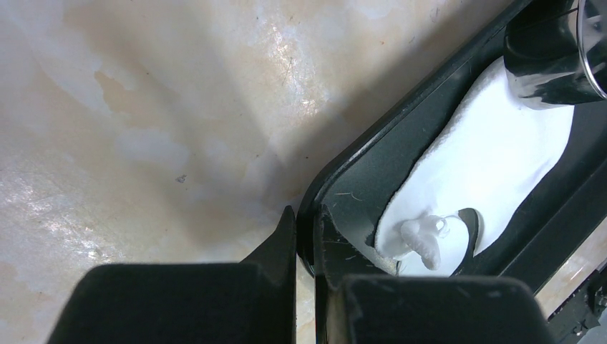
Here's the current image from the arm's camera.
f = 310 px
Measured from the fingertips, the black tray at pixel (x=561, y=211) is 27.1 cm away.
